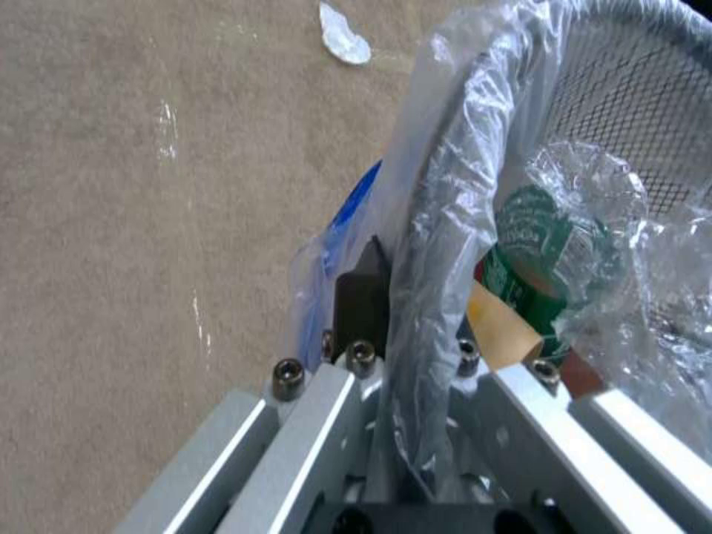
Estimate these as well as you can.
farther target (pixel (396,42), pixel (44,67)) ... pixel (396,42)
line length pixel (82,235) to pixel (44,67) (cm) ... 17.2
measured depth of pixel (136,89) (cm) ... 49.3
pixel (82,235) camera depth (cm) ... 41.8
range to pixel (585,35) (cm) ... 12.8
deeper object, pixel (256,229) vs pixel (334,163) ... pixel (334,163)
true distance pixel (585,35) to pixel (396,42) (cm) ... 73.8
